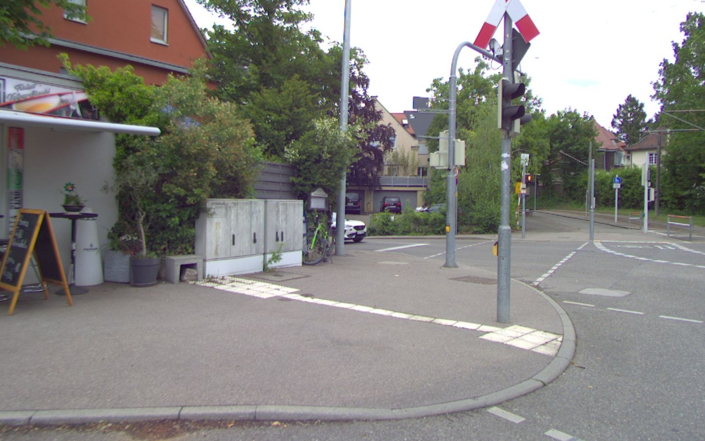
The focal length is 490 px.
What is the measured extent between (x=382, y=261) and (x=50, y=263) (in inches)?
304

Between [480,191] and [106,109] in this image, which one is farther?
[480,191]

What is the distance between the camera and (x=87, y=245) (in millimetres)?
7591

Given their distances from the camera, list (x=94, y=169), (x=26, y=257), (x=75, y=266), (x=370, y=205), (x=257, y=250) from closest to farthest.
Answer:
(x=26, y=257), (x=75, y=266), (x=94, y=169), (x=257, y=250), (x=370, y=205)

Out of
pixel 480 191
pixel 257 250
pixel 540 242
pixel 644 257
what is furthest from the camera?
pixel 480 191

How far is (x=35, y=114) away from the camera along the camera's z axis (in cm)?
681

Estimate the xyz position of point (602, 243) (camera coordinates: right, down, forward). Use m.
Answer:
(9.28, 0.82, 18.68)

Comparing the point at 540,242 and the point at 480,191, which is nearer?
the point at 540,242

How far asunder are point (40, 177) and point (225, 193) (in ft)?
10.1

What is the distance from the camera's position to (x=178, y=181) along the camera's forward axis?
7862 millimetres

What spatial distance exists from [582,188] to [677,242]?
49.6 meters

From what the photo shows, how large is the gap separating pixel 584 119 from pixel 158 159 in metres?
68.2

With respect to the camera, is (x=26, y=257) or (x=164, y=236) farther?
(x=164, y=236)

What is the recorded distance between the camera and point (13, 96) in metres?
7.01

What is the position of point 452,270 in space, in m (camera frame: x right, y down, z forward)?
(2.28, 1.10, 11.35)

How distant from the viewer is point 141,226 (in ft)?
27.0

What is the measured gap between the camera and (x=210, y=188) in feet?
27.3

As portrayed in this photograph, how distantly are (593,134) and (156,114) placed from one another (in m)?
68.1

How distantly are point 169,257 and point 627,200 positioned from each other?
57015 millimetres

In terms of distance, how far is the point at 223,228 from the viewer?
869 centimetres

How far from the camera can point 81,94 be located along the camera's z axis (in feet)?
25.7

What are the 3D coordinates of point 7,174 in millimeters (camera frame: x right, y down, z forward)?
(-5198, -661, 7067)

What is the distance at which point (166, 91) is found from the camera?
7.76m
